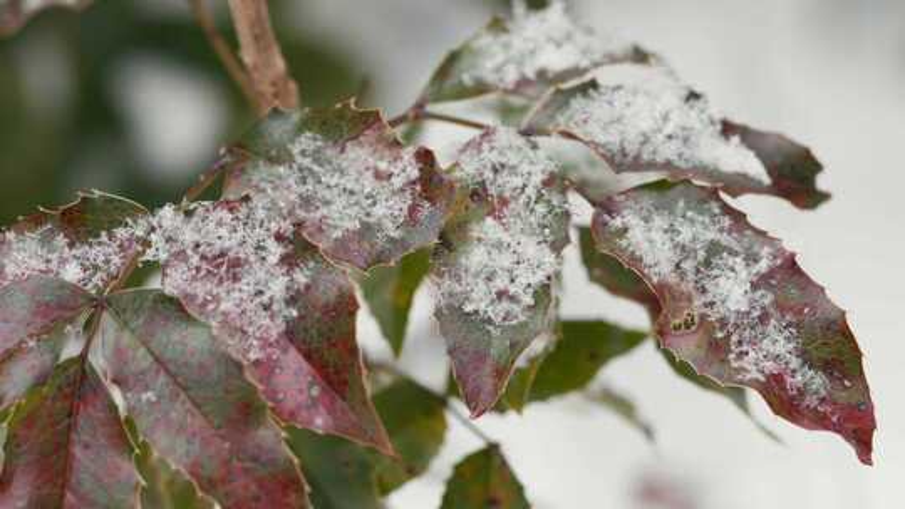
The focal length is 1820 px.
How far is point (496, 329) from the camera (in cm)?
25.9
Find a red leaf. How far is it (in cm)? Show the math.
Pixel: (741, 307)
Opposite edges: (614, 196), (872, 431)
Apparent size = sqrt((872 - 614)**2 + (431 - 196)**2) = 349 px
Physical size ~ 5.0 cm
Depth = focal length * physical size / apparent size = 1820 * 5.0 / 349 = 26.1 cm
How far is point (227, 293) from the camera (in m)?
0.255
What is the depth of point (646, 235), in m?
0.268
